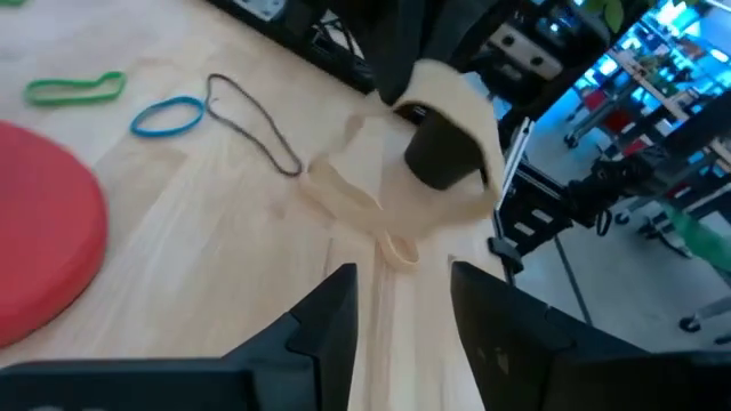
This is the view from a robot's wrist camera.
Input: Is the spot at (265, 174) farther from the camera than the spot at (181, 262)? (yes/no)
Output: yes
Input: What's the range from the camera to the spot at (284, 57)? Roughly is fine.
Output: 51 cm
Input: Need the closer of the spot at (319, 299) and the spot at (166, 103) to the camera.
Output: the spot at (319, 299)
